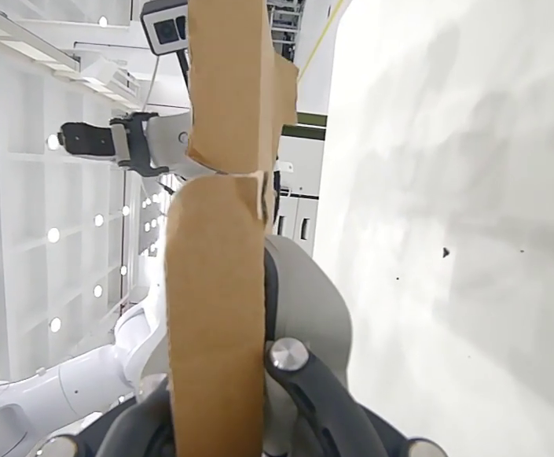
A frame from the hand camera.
<question>Compare the depth of pixel (74, 181) and pixel (341, 423). Which is farther?
(A) pixel (341, 423)
(B) pixel (74, 181)</question>
<answer>B</answer>
<question>Give the depth of the cardboard seen at (228, 58) relative to the camera.
(A) 5.2 centimetres
(B) 9.4 centimetres
(C) 1.6 centimetres
(D) 2.9 centimetres</question>
<answer>B</answer>
<question>Guess how far pixel (206, 106) is from the lens.
(A) 2.5 centimetres
(B) 9.2 centimetres
(C) 3.9 centimetres
(D) 6.0 centimetres</question>
<answer>B</answer>
<question>what depth is pixel (342, 114) at
(A) 97.5 centimetres
(B) 158.5 centimetres
(C) 60.0 centimetres</question>
<answer>C</answer>
<question>I want to know how far pixel (214, 424) is from the camera.
(A) 11.9 centimetres
(B) 7.7 centimetres
(C) 18.5 centimetres</question>
<answer>B</answer>
